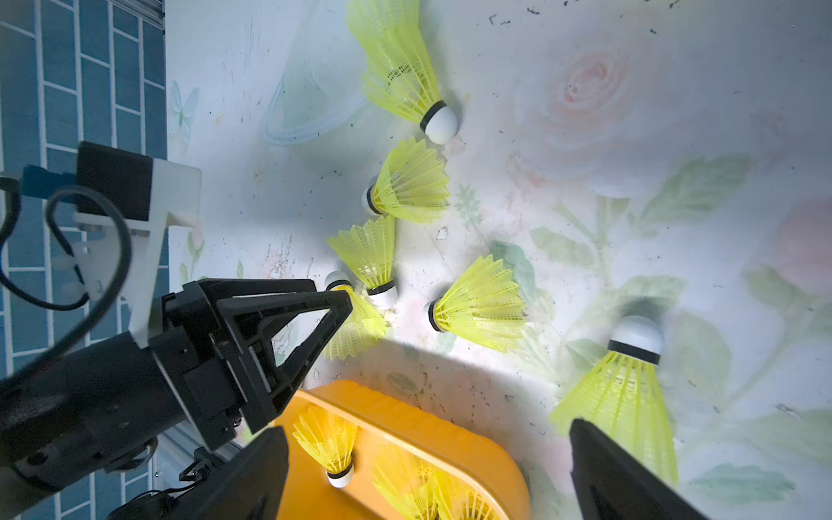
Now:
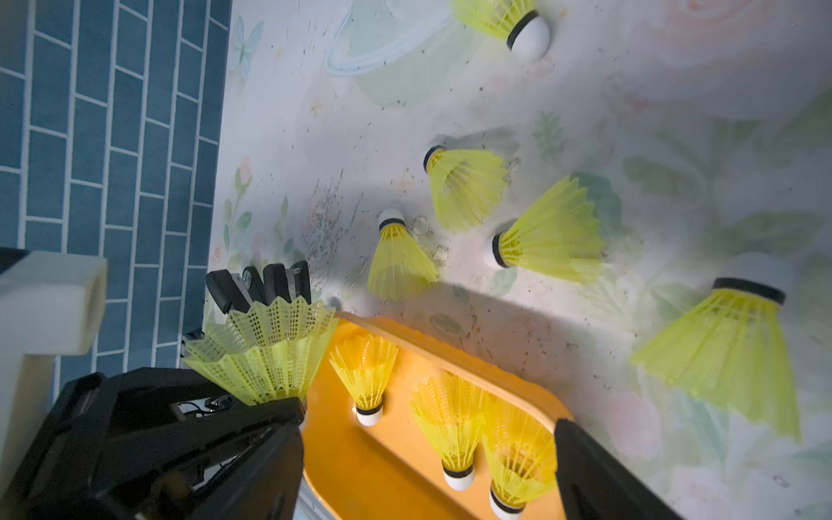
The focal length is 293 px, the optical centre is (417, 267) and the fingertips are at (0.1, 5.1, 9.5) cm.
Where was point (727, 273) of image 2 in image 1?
[616, 337]
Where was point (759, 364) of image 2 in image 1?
[640, 419]
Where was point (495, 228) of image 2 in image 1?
[434, 291]
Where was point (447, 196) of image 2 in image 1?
[389, 260]
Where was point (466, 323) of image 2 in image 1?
[419, 379]
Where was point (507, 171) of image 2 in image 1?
[437, 238]
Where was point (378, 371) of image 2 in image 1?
[341, 438]
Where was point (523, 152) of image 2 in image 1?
[448, 222]
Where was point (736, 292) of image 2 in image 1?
[622, 356]
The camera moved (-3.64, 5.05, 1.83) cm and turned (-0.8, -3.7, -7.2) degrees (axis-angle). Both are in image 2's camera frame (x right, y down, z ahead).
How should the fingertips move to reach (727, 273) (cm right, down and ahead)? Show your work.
Match in image 1: (616, 337)
Lens distortion: small
Corrected for the turn = (616, 337) rotated by (0.8, 3.7, 7.2) degrees = (633, 362)
Shift in x = 633 - 727 = -94 px
Pixels from centre = 633 - 417 = 216 px
Depth = (focal length * move right - pixels from centre * move ahead) / shift = (293 * (-3.64) - 216 * 1.83) / (-94) = (-1066.52 - 395.28) / (-94) = -1461.8 / (-94) = 15.6 cm
Right of the camera = (x - centre x) * depth / focal length = (727 - 417) * 15.6 / 293 = 16.5 cm
Down from the camera = (y - centre y) * depth / focal length = (273 - 267) * 15.6 / 293 = 0.3 cm
From the fingertips = (right, down, depth) - fingertips = (16.5, 0.3, 15.6) - (0.1, 5.1, 9.5) = (16.4, -4.8, 6.1) cm
Between the fingers? no
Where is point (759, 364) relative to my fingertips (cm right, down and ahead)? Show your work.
Match in image 1: (640, 419)
Lens distortion: small
Corrected for the turn = (640, 419) rotated by (0.8, 3.7, 7.2) degrees = (647, 450)
Shift in x = 647 - 759 = -112 px
Pixels from centre = 647 - 417 = 230 px
Depth = (focal length * move right - pixels from centre * move ahead) / shift = (293 * (-3.64) - 230 * 1.83) / (-112) = (-1066.52 - 420.9) / (-112) = -1487.42 / (-112) = 13.3 cm
Right of the camera ≈ 15.6 cm
Down from the camera ≈ 4.1 cm
From the fingertips = (right, down, depth) - fingertips = (15.6, 4.1, 13.3) - (0.1, 5.1, 9.5) = (15.5, -1.0, 3.8) cm
Between the fingers? no
